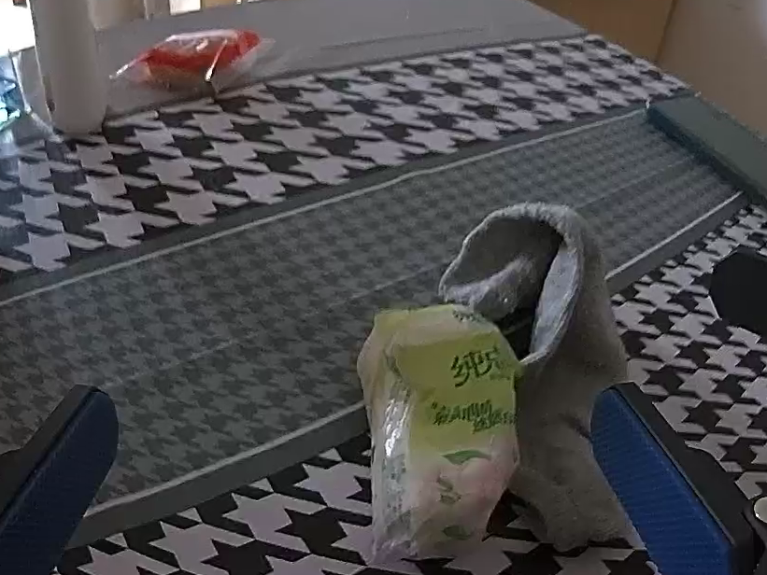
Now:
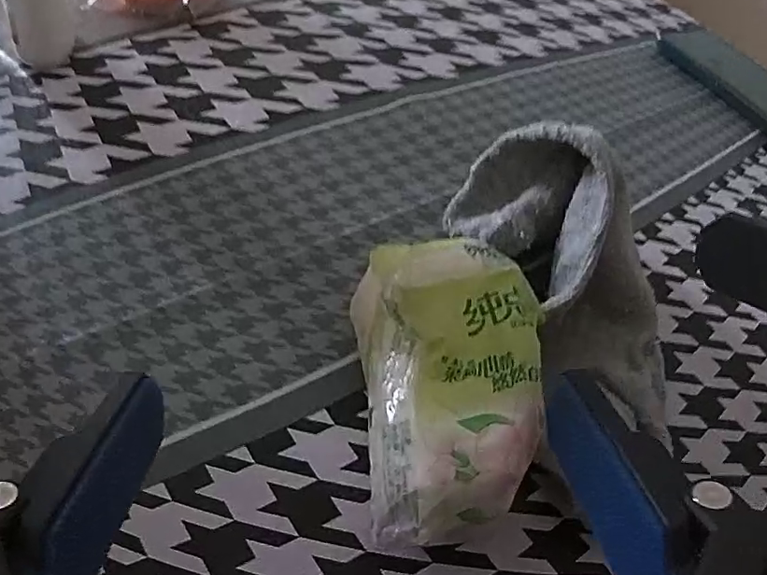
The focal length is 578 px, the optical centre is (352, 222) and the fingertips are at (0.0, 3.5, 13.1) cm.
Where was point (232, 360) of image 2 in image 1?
[254, 406]
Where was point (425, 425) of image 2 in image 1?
[417, 458]
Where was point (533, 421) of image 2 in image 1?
[508, 456]
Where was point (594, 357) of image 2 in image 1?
[569, 404]
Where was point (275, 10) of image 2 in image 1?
[290, 86]
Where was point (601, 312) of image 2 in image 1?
[575, 366]
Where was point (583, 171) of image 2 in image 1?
[559, 245]
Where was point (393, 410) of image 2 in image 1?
[391, 447]
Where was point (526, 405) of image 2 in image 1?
[501, 443]
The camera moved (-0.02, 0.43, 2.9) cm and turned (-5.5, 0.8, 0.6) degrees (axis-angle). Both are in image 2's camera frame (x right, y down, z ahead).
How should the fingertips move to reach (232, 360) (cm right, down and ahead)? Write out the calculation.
Same point in image 1: (254, 406)
Lens distortion: small
Corrected for the turn = (254, 406) rotated by (5.5, -0.8, -0.6) degrees = (250, 348)
Shift in x = 250 - 232 = 18 px
Pixels from centre = 250 - 352 = -102 px
Depth = (focal length * move right - pixels from centre * move ahead) / shift = (578 * (-0.02) - (-102) * 2.9) / 18 = (-11.56 - (-295.8)) / 18 = 284.24 / 18 = 15.8 cm
Right of the camera ~ -3.4 cm
Down from the camera ~ 3.9 cm
Offset = (right, down, depth) - fingertips = (-3.4, 3.9, 15.8) - (0.0, 3.5, 13.1) = (-3.4, 0.4, 2.7) cm
Is that point where the fingertips would close? no
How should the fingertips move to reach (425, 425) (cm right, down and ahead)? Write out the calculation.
Same point in image 1: (417, 458)
Lens distortion: too large to triangulate
Estimated depth ~ 11.6 cm
Right of the camera ~ 1.5 cm
Down from the camera ~ 4.3 cm
Offset = (right, down, depth) - fingertips = (1.5, 4.3, 11.6) - (0.0, 3.5, 13.1) = (1.5, 0.8, -1.5) cm
Is that point where the fingertips would close? yes
